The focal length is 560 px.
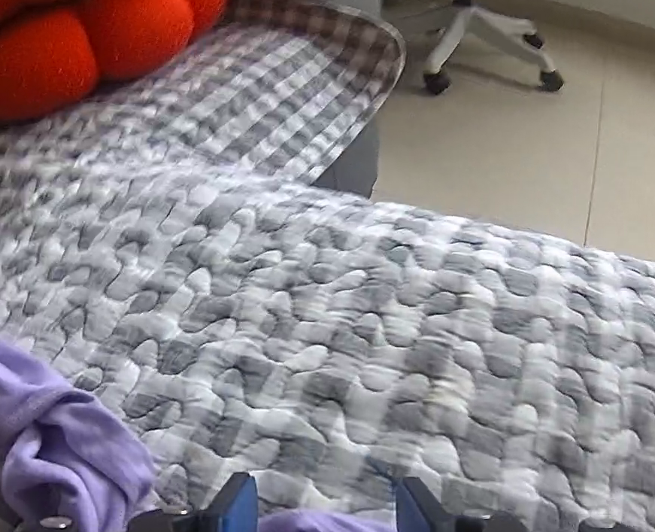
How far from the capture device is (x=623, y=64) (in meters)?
1.547

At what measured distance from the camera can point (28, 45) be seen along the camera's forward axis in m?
0.450

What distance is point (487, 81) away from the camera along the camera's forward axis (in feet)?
4.566

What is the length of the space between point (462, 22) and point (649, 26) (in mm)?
853

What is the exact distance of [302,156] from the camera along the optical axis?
0.514m

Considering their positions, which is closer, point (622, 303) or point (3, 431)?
point (3, 431)

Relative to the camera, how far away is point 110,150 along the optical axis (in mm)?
414

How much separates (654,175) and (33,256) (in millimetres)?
1200

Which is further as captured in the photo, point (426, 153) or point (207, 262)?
point (426, 153)

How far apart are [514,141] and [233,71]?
802 millimetres

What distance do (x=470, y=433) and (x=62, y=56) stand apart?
1.548 ft

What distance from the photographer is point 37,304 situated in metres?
0.269

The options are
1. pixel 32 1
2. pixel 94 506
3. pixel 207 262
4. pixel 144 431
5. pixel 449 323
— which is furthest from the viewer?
pixel 32 1

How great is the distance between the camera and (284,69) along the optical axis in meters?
0.567

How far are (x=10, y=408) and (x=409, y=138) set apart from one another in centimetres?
107.4

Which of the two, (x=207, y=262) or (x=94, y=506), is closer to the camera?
(x=94, y=506)

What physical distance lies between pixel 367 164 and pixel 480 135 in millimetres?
401

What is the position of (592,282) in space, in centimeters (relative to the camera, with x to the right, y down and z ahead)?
(13.9, 0.5, 27.2)

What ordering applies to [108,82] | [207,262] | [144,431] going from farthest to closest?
[108,82]
[207,262]
[144,431]

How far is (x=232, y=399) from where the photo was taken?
0.227m

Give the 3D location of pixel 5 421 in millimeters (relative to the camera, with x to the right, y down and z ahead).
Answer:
(-125, 56, 185)

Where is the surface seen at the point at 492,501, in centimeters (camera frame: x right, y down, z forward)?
(6.1, 8.5, 18.6)

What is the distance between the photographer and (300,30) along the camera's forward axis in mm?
629
